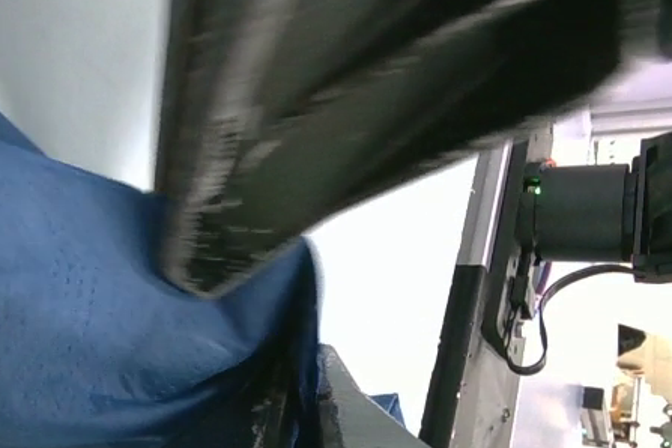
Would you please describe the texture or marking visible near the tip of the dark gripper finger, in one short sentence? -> The tip of the gripper finger has a ridged, rough-looking texture.
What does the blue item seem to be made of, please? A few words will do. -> Woven or knitted fabric
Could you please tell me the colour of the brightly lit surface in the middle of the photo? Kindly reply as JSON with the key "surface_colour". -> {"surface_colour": "white"}
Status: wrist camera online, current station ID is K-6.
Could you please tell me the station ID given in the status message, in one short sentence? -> The station ID is K-6.
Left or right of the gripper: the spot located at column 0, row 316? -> left
